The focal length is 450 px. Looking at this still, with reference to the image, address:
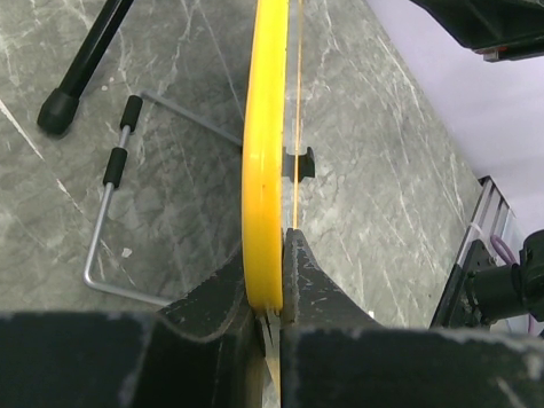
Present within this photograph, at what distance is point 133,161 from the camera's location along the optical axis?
0.319 metres

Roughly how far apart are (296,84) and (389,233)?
0.195 m

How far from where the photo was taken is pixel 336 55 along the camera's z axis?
568mm

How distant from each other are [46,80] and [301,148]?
0.773 ft

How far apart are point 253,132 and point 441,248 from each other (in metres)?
0.545

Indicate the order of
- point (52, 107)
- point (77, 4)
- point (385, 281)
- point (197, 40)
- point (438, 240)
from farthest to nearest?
point (438, 240) > point (385, 281) > point (197, 40) > point (77, 4) > point (52, 107)

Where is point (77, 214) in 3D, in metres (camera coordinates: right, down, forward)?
(-0.118, 0.006, 0.280)

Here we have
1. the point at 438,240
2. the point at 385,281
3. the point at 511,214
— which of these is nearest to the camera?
the point at 385,281

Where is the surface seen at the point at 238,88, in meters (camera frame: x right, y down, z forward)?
(-0.031, -0.109, 0.421)

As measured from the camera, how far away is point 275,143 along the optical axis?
0.076 m

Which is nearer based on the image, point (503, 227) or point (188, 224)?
point (188, 224)

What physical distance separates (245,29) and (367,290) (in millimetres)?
293

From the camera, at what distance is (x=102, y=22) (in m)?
0.274

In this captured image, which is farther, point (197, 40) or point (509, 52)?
point (197, 40)

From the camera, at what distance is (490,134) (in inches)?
28.94

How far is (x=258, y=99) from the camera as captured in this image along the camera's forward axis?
3.05 inches

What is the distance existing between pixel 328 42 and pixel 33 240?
0.435 metres

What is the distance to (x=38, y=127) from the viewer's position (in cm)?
28.3

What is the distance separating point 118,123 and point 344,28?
0.406m

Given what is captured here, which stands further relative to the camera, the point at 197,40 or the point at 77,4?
the point at 197,40

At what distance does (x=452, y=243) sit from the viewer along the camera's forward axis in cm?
59.5

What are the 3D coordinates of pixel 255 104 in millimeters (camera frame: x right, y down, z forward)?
(-3, -17, 77)

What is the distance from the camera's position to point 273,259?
0.080 metres
